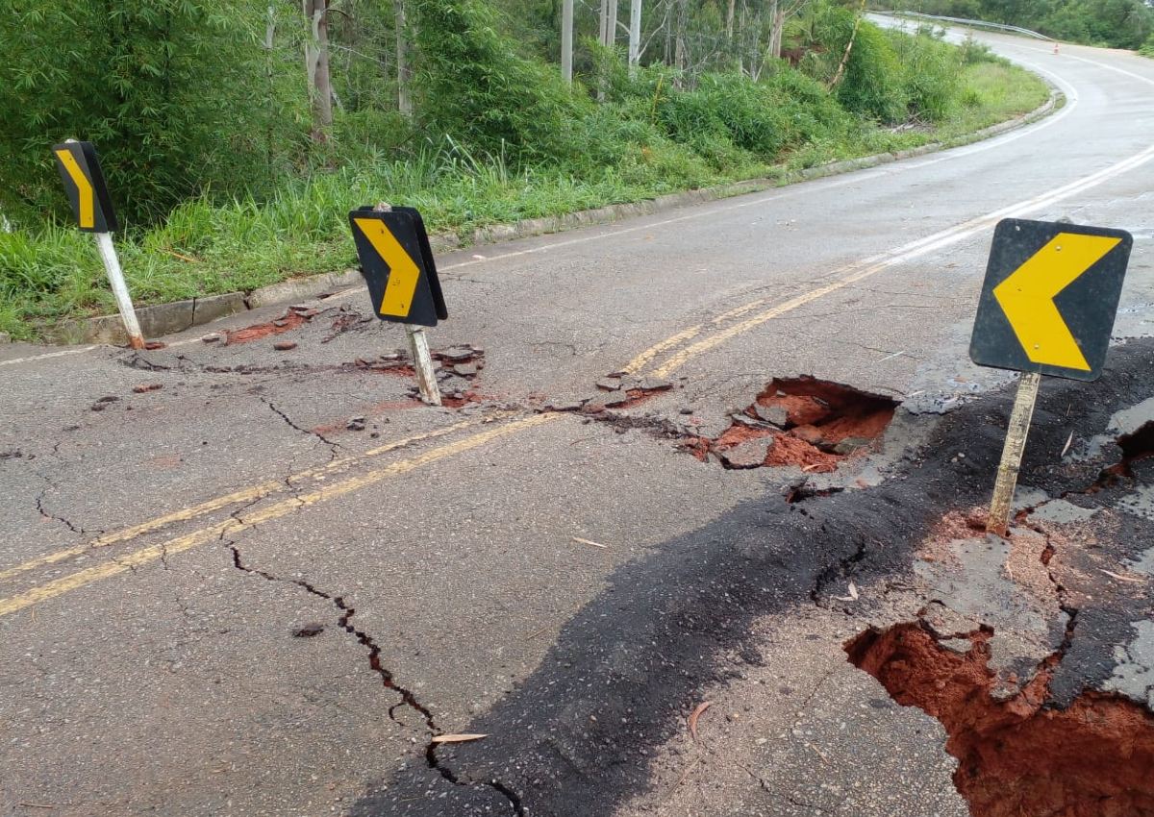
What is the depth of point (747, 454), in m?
4.531
